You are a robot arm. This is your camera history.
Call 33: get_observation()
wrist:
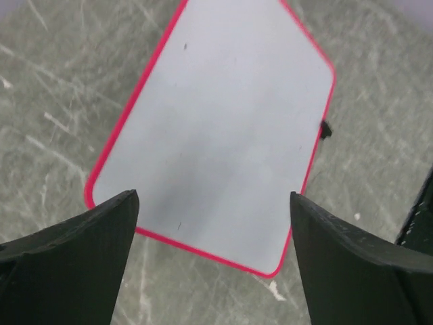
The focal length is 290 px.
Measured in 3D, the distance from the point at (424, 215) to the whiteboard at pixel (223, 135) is 387 mm.
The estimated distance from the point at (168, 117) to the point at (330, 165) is 306 mm.
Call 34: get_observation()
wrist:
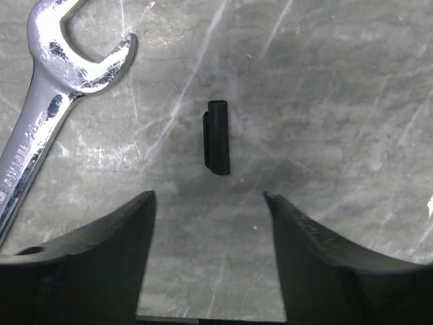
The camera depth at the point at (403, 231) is 203 mm.
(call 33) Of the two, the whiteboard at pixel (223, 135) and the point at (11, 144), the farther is the point at (11, 144).
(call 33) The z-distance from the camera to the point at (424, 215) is 471 mm.
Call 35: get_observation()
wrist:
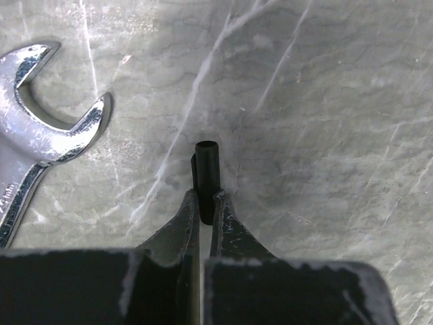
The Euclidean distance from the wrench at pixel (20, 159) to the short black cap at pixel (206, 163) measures 83 mm.
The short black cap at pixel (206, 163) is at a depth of 135 mm.
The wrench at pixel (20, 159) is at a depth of 131 mm.
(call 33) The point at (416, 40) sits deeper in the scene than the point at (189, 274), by 176 mm.
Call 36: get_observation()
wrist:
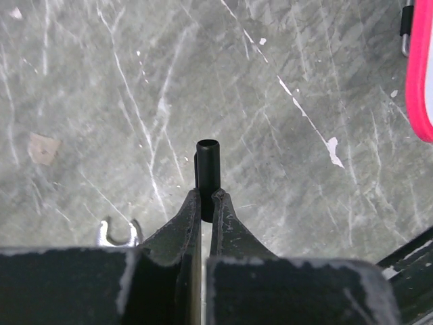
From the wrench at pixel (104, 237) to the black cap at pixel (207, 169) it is 222 mm.
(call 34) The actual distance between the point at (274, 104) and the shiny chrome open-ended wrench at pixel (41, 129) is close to 128 mm.
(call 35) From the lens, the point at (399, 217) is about 169 mm away.
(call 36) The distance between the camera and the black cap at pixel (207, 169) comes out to 136 mm.
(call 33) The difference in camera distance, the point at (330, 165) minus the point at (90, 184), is 229 mm.
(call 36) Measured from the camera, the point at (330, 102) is 292 mm away.
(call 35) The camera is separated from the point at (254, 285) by 32 mm.
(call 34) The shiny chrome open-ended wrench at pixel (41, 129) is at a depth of 157 mm.
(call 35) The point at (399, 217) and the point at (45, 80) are 199 mm apart.
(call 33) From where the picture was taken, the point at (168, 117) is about 283 mm away.
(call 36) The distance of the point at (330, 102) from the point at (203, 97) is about 129 mm.
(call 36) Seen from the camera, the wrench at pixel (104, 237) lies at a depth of 310 mm.
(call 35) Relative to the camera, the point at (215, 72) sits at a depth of 130 mm.
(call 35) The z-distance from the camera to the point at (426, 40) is 132 mm.
